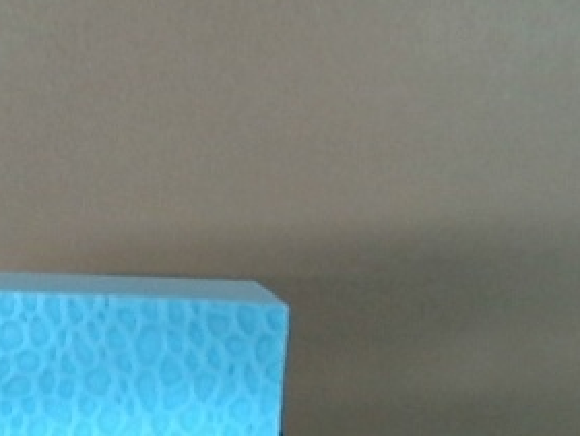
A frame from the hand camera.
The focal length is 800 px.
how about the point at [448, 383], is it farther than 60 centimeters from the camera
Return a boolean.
false
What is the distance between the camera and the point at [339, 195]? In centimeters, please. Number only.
23.5
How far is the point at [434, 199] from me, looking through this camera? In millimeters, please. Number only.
242
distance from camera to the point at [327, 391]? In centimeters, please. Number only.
23.9
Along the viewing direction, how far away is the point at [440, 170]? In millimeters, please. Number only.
242
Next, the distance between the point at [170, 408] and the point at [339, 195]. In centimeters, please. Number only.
11.8
